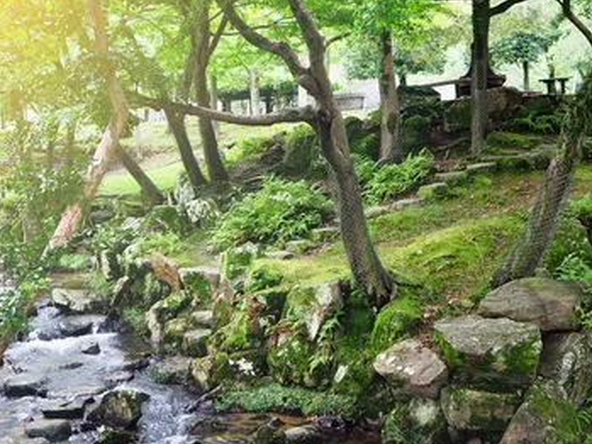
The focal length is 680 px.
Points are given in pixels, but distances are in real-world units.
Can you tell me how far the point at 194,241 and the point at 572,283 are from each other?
427 inches

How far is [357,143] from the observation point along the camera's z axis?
20849mm

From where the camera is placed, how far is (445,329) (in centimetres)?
994

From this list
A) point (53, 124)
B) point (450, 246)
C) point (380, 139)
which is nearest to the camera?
point (53, 124)

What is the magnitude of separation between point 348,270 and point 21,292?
6.92 metres

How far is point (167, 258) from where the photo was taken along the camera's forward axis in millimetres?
16842

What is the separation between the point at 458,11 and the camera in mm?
29156

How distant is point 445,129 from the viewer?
20.0 meters

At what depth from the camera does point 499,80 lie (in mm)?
20730

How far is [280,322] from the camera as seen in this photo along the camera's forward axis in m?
12.3

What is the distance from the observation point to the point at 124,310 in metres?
17.2

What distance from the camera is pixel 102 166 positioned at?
8131mm

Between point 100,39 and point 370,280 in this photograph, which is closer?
point 100,39

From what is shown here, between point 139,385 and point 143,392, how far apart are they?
56 cm

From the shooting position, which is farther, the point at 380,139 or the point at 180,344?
the point at 380,139

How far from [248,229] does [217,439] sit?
7.19 m

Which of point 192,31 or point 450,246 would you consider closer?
point 450,246

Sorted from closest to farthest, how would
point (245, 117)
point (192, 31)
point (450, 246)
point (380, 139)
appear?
point (245, 117), point (450, 246), point (192, 31), point (380, 139)

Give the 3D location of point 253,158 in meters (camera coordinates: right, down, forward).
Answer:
(-1.49, -2.21, 23.79)

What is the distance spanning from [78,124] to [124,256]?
30.3 ft

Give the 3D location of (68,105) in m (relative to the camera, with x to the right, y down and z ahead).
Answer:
(-2.91, -1.48, 8.64)

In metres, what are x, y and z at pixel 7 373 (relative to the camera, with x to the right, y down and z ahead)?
(-6.05, 3.18, 13.82)

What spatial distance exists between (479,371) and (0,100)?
24.3 ft
